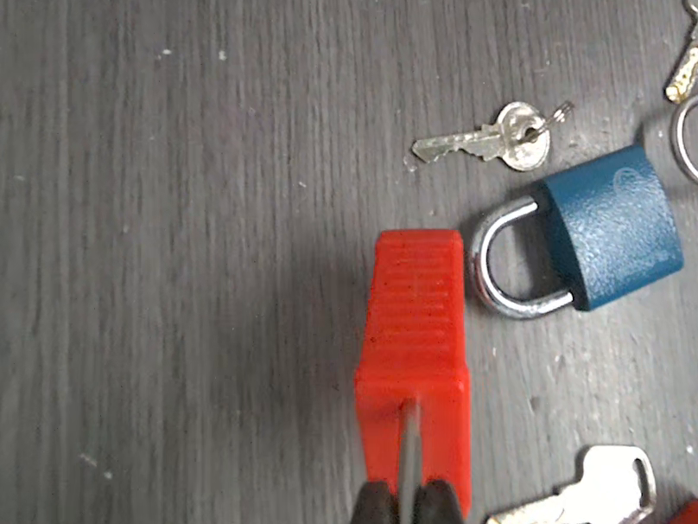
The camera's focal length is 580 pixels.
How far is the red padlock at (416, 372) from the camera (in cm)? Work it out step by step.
Physical size ≈ 2.0 cm
Opposite edges: (356, 372), (469, 372)
Size in the image = 469 - 356 = 113 px
Depth = focal length × physical size / size in the image = 580 × 2.0 / 113 = 10.3 cm
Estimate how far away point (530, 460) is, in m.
0.16
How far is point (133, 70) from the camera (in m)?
0.15
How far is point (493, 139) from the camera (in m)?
0.17
